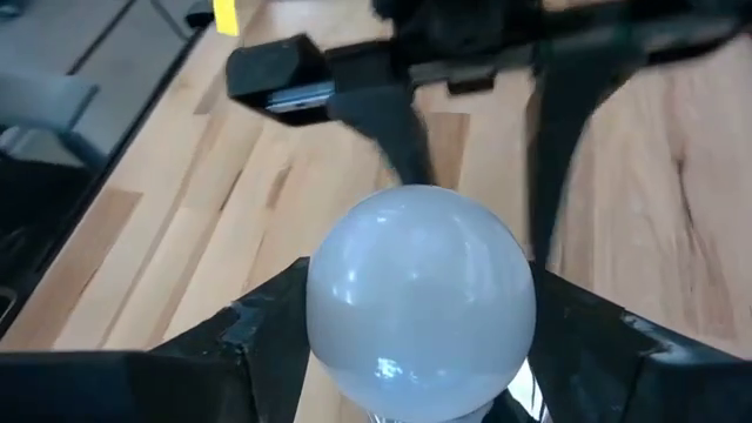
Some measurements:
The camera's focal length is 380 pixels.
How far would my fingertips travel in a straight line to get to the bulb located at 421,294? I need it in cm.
3.4
